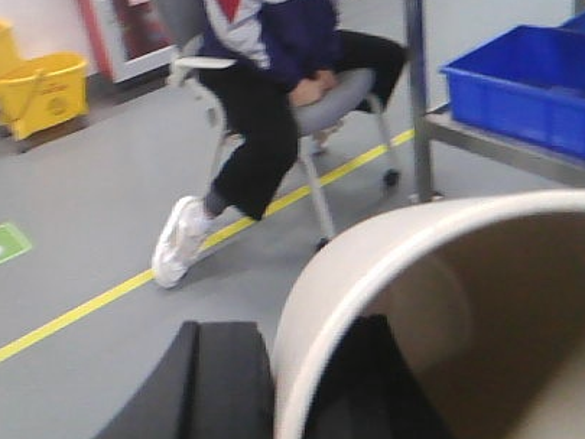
* **camera depth of the beige cup located at (558,367):** 15.5 centimeters.
* **measured depth of pixel (48,227):** 265.3 centimeters.
* **farther from viewpoint pixel (517,311) vs pixel (130,334):** Pixel (130,334).
* **pixel (120,295) z-depth:** 222.4 centimeters.
* **deeper object, pixel (522,389) vs pixel (364,413):** Pixel (522,389).
* **direct distance pixel (120,295)–the beige cup located at (558,367):** 216.2 centimeters.
